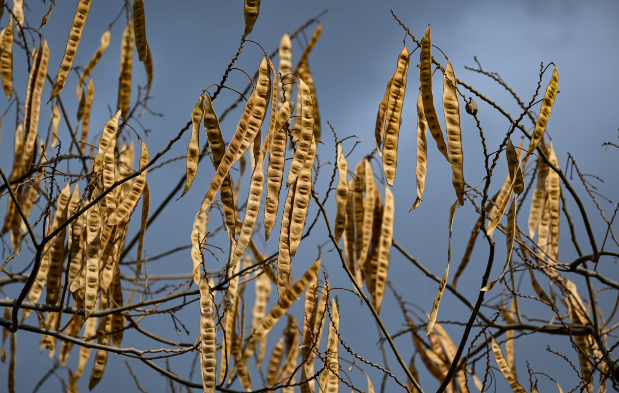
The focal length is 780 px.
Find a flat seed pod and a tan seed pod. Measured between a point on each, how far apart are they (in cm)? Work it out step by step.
Flat seed pod: pixel (217, 160), depth ≈ 98.7 cm
Tan seed pod: pixel (453, 130), depth ≈ 101.2 cm
Difference in the image plane ≈ 30.5 cm
Depth difference = 101.2 − 98.7 = 2.5 cm
Total distance = √(difference in the image plane² + depth difference²) = √(30.5² + 2.5²) = 30.6 cm
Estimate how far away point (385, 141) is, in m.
1.064
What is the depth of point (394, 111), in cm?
107.3
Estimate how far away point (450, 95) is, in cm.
103.0
